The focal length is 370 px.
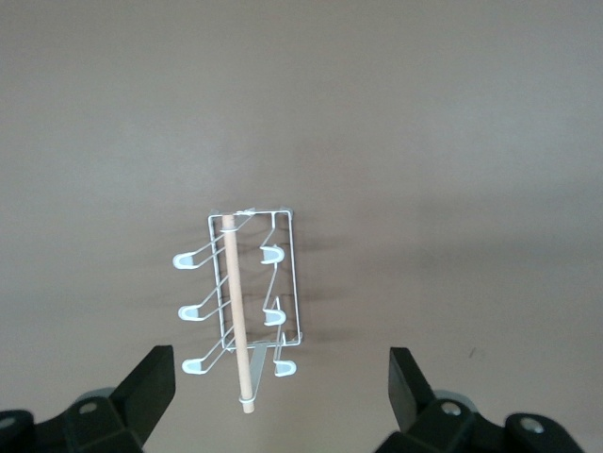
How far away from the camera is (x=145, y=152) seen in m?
0.580

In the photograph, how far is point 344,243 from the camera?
600 millimetres

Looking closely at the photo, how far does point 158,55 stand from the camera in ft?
1.833

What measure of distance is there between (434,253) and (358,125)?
0.241 meters

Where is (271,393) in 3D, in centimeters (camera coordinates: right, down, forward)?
(-5.7, 28.5, 64.0)

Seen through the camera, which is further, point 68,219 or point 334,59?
point 68,219

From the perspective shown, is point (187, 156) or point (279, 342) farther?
point (279, 342)

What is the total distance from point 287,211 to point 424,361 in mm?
350

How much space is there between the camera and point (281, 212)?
0.588 metres

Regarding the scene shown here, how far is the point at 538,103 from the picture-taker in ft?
1.856

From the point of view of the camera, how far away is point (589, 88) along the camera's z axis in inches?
22.13

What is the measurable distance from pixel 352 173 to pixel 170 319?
1.289 ft

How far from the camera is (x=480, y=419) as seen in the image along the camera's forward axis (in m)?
0.108

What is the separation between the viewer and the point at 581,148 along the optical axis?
575 millimetres

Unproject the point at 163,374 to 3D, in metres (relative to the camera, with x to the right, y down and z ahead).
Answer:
(-0.054, 0.055, 0.140)

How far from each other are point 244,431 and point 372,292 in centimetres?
34.3

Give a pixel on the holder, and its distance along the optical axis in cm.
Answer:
[283,369], 46.4 cm
